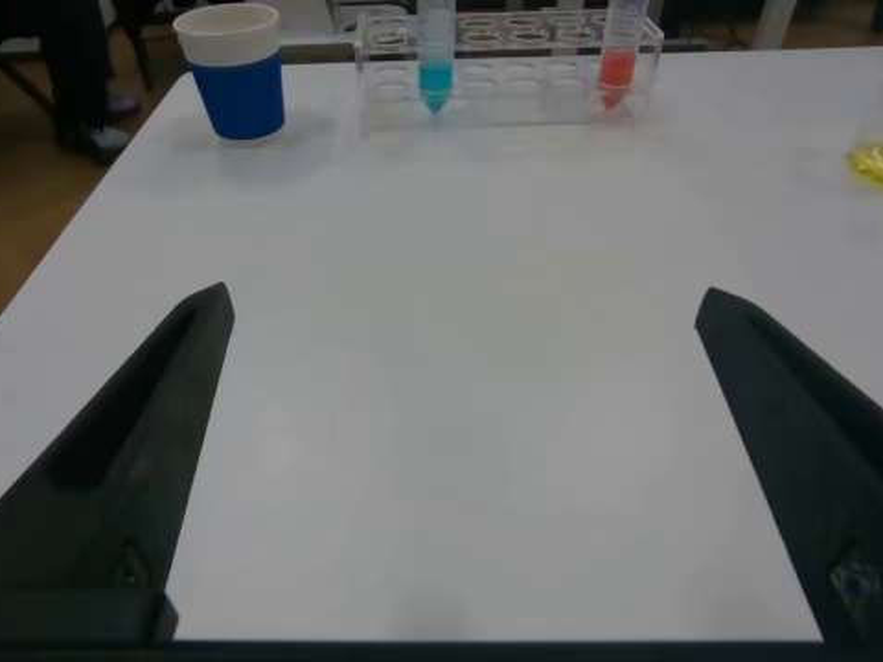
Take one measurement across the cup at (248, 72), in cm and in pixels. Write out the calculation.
Real size ≈ 6.5 cm
Edge pixels: (193, 76), (281, 71)
Apparent size = √((281 - 193)² + (76 - 71)²) = 88 px
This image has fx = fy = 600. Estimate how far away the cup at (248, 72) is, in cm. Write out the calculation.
Distance = focal length × real size / apparent size = 600 × 6.5 / 88 = 44.3 cm
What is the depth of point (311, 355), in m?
0.312
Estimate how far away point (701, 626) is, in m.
0.211
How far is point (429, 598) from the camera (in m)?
0.221
